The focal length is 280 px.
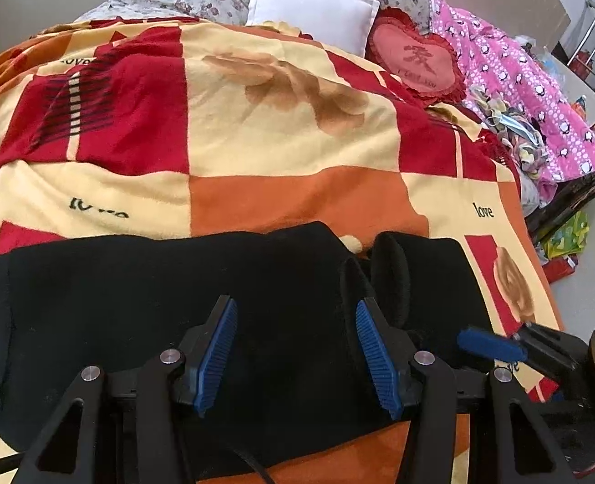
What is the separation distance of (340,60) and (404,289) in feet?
1.419

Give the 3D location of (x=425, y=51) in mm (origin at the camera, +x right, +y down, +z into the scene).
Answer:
(447, -656, 731)

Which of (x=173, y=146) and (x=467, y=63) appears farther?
(x=467, y=63)

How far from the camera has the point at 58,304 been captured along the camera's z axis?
11.8cm

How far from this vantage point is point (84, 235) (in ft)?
0.553

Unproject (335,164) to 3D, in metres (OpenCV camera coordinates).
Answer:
(0.042, -0.084, 0.294)

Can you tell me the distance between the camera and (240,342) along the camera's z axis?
0.469 ft

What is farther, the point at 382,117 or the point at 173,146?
the point at 382,117

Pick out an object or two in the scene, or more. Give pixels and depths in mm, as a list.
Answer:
- blanket [276,131]: 277 mm

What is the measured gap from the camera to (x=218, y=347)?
8.8 centimetres

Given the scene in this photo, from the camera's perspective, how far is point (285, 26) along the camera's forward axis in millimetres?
549

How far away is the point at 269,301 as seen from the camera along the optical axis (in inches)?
6.31

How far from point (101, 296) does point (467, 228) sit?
1.369ft

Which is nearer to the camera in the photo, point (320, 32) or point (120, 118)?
point (120, 118)

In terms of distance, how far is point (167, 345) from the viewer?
133 millimetres

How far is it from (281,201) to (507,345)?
21.9 cm

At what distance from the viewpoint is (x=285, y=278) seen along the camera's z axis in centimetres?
17.0

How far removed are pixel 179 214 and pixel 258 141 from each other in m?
0.115
